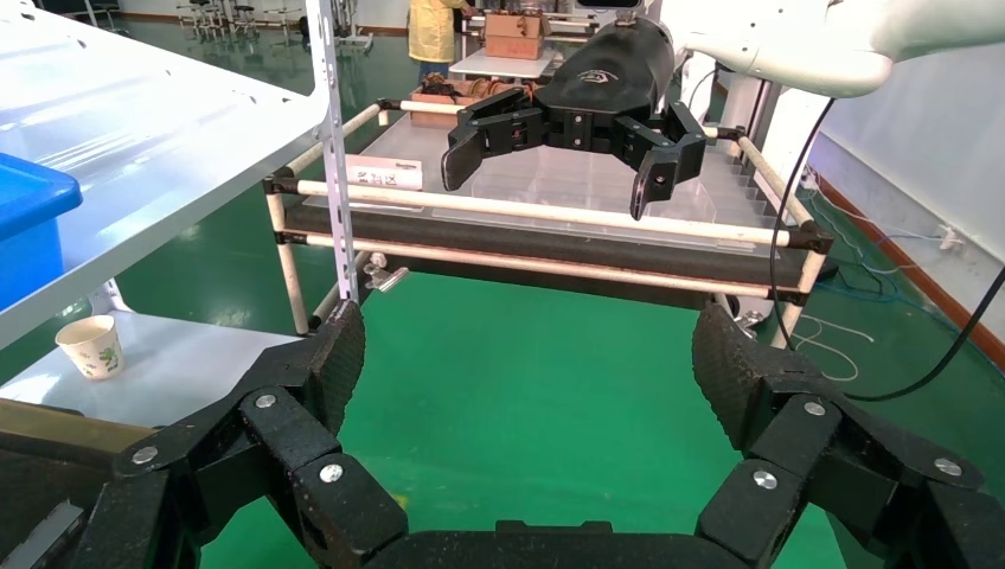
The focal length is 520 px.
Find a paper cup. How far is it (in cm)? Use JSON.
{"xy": [93, 346], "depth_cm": 76.4}
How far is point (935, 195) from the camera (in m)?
2.158
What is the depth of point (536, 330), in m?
0.761
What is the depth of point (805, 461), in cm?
8.9
